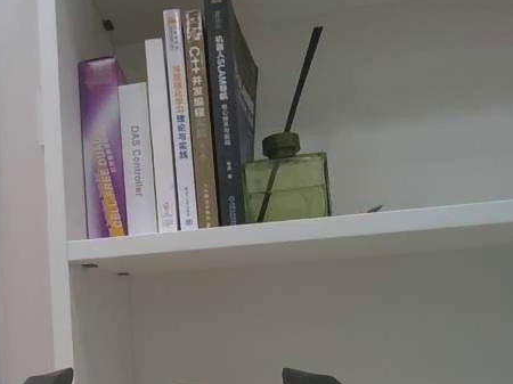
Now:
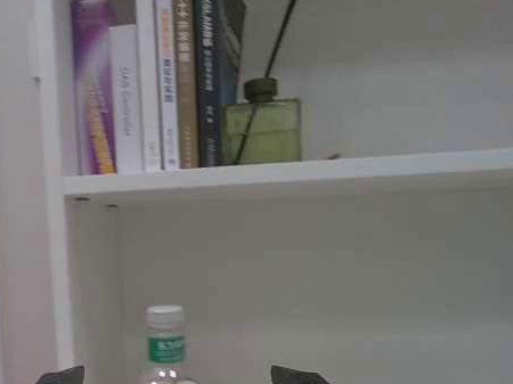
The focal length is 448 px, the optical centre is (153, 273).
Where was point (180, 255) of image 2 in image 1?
[199, 326]
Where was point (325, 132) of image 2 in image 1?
[350, 190]
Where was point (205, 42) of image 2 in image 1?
[222, 96]
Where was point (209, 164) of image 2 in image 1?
[229, 223]
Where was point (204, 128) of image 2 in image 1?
[223, 185]
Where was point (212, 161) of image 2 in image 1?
[233, 220]
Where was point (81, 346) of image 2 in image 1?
out of view
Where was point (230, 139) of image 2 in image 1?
[251, 198]
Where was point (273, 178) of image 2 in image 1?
[306, 235]
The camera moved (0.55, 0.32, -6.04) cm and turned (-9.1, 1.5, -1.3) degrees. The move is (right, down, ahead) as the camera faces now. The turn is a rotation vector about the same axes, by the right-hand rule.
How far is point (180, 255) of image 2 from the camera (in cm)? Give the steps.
Same point in image 1: (199, 326)
Lens distortion: small
Corrected for the turn = (199, 326) rotated by (9.1, -1.5, 1.3) degrees = (187, 255)
Parallax in x = 187 − 180 = 7 px, too small to triangulate
Depth ≈ 67.6 cm
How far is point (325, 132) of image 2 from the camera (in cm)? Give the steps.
Same point in image 1: (350, 190)
Lens distortion: small
Corrected for the turn = (350, 190) rotated by (9.1, -1.5, 1.3) degrees = (347, 120)
Parallax in x = 347 − 325 = 22 px
Pixels from centre = 347 − 153 = 194 px
Depth = (focal length × move right − pixels from centre × move ahead) / parallax = (448 × 0.55 − 194 × (-6.04)) / 22 = (246.4 − (-1171.76)) / 22 = 1418.16 / 22 = 64.5 cm
